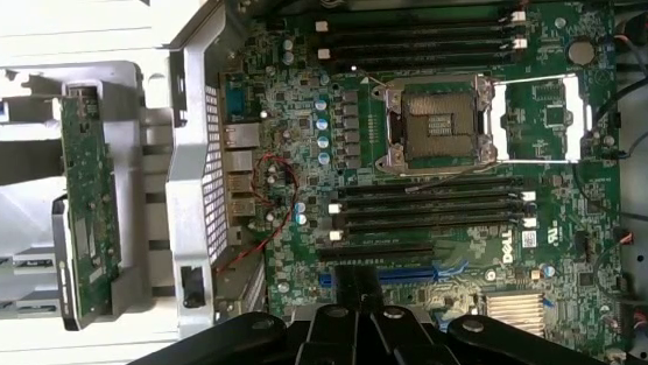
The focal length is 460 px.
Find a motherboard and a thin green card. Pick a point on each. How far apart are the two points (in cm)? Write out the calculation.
Motherboard: pixel (437, 218), depth ≈ 36.1 cm
Thin green card: pixel (89, 204), depth ≈ 31.6 cm
Offset across the image ≈ 25.3 cm
Depth offset = 36.1 − 31.6 = 4.5 cm
Total distance = √(offset across the image² + depth offset²) = √(25.3² + 4.5²) = 25.7 cm
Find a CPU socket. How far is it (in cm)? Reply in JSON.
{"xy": [437, 123], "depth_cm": 35.8}
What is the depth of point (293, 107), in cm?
35.9
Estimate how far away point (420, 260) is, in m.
0.362
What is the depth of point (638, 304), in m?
0.363
